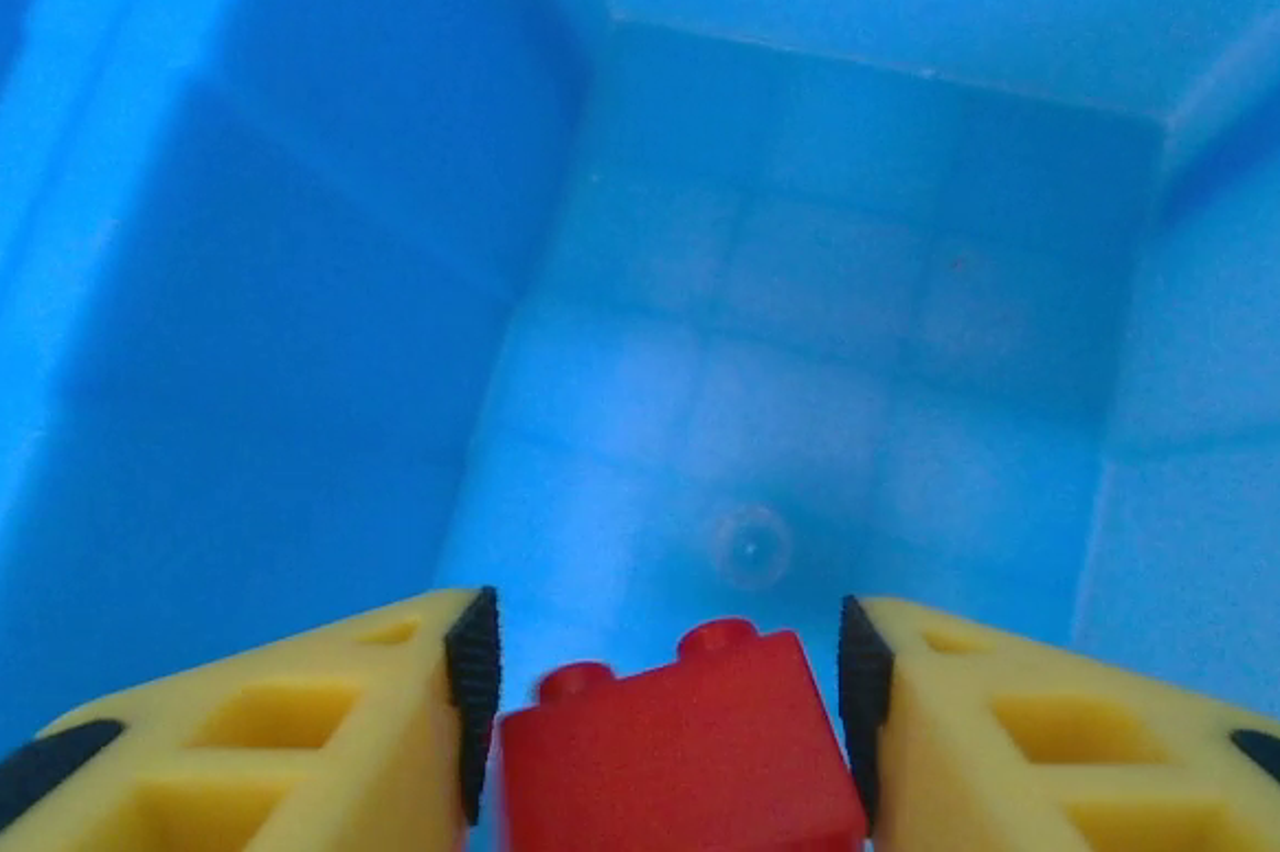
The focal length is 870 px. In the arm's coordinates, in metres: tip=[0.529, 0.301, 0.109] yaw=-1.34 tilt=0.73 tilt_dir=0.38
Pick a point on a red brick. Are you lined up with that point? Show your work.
Red brick: pixel (686, 754)
Spot straight below the gripper: (671, 633)
Error right in the picture ≈ 0.003 m
Error up in the picture ≈ -0.010 m
Picture right, in the arm's axes = (cos(yaw), sin(yaw)) = (cos(-1.34), sin(-1.34)) = (0.229, -0.973)
Picture up, in the arm's axes = (-sin(yaw), cos(yaw)) = (0.973, 0.229)
Move = error right × picture right + error up × picture up = 0.003 × (0.229, -0.973) + (-0.010) × (0.973, 0.229) = (-0.009, -0.005) m
New position = tip + move = (0.529, 0.301) + (-0.009, -0.005) = (0.520, 0.296) m
Distance to move = √((-0.009)² + (-0.005)²) = 0.010 m
Lined up (within 0.02 m)? 0.010 < 0.02, so yes
